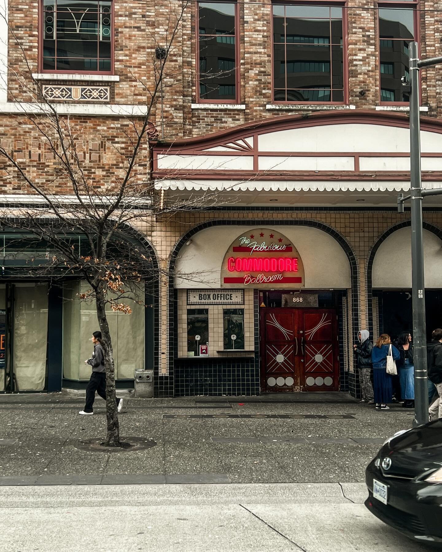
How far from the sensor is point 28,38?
1299 centimetres

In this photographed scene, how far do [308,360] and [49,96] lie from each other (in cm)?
853

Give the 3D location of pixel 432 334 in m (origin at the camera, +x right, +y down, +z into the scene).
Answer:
(4.08, 1.14, 11.25)

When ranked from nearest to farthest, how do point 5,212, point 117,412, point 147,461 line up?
point 147,461 → point 117,412 → point 5,212

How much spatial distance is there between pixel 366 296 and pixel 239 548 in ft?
30.4

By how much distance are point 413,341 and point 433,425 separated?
2.53 metres

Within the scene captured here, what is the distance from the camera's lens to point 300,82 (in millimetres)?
13789

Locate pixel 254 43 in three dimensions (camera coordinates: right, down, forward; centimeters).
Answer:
(78, -543, 1358)

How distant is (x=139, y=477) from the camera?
7223 millimetres

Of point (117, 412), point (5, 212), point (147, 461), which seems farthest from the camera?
point (5, 212)

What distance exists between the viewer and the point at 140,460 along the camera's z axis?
7.98m

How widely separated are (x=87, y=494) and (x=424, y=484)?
3.80 meters

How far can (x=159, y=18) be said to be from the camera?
13289 millimetres

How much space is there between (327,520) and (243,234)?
27.3 feet

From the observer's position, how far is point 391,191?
1190cm

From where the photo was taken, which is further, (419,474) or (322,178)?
(322,178)

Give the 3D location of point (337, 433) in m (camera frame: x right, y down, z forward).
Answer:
(1.97, 2.67, 9.85)

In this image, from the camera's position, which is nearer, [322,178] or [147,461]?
[147,461]

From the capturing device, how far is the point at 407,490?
16.3 feet

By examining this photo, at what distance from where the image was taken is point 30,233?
12.6 m

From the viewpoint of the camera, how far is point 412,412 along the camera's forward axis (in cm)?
1191

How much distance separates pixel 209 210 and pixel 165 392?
13.8ft

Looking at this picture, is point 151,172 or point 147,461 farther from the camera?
point 151,172
